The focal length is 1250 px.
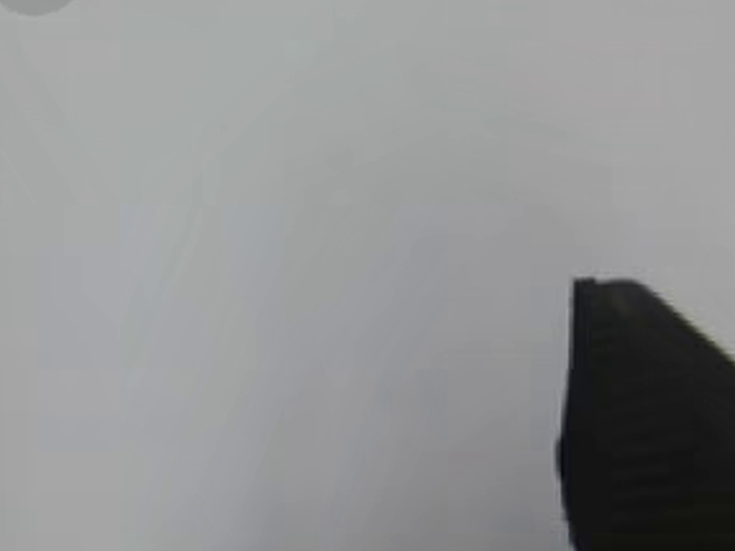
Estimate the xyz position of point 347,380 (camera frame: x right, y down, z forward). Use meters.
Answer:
(-0.006, 0.030, 0.370)

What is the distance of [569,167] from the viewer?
407 millimetres

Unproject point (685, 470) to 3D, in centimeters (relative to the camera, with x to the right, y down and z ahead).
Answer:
(2.3, 1.4, 9.5)

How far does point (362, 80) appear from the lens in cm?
42.2

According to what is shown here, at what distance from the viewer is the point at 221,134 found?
410 mm

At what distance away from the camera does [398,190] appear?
0.401m

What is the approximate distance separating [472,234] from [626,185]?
5.3 cm

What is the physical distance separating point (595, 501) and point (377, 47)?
1.080 ft

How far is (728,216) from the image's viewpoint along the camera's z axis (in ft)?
1.315

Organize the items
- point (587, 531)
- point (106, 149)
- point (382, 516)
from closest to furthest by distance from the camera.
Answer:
point (587, 531) < point (382, 516) < point (106, 149)

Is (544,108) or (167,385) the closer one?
(167,385)

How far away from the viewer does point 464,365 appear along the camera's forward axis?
374 millimetres

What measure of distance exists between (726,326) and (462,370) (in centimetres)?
7.9

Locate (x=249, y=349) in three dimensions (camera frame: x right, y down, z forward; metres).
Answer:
(-0.035, 0.022, 0.374)

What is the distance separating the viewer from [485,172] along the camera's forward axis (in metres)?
0.405

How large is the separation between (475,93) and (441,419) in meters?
0.116

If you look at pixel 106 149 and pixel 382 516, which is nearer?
pixel 382 516

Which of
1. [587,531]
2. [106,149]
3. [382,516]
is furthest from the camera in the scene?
[106,149]

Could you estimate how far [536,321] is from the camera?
38.1 centimetres

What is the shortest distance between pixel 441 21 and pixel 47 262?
0.159 m

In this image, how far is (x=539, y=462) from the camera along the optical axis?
0.361m

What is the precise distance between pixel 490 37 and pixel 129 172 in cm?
13.3
